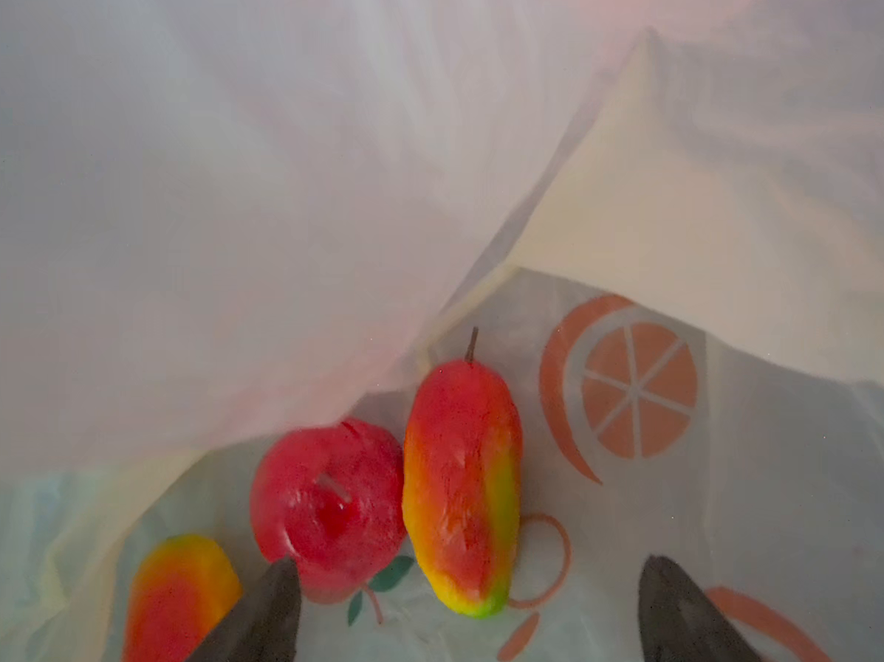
If the arm was aimed at the red-yellow pear but stopped at the red apple, on which side of its target did it miss, right or left? Left
Explaining to a person looking back at the camera: is the red apple on their left or right relative to the red-yellow pear? Right
